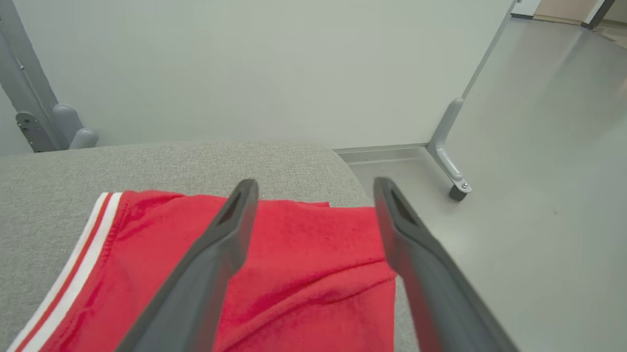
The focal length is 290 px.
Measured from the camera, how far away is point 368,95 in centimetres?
75.4

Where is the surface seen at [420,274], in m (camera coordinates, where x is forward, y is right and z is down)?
(0.071, 0.025, 0.023)

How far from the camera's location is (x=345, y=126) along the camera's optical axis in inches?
32.45

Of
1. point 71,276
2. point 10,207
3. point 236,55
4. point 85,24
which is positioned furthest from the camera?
point 236,55

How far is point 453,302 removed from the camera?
63mm

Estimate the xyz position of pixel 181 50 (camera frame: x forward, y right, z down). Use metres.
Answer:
(0.546, -0.258, -0.245)

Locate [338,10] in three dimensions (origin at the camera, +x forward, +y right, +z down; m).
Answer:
(0.592, 0.050, -0.345)

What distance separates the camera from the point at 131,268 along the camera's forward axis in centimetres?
19.6

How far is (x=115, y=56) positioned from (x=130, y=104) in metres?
0.106

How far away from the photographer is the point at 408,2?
0.627 metres

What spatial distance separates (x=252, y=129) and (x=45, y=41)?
0.424m

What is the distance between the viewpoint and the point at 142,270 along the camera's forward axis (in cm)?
19.6

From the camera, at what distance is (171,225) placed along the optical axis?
220mm

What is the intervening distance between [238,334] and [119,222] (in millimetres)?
123

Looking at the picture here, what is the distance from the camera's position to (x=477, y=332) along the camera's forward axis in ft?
0.187

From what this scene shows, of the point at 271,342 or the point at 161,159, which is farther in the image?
the point at 161,159

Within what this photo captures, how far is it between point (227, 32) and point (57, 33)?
0.943 ft

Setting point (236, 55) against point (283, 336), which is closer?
point (283, 336)

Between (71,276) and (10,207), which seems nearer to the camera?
(71,276)

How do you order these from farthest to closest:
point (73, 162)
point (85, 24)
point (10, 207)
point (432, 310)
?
point (85, 24) → point (73, 162) → point (10, 207) → point (432, 310)

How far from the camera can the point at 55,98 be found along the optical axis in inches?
20.86

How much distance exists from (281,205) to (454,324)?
0.195 m

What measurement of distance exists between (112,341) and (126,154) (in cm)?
21.7
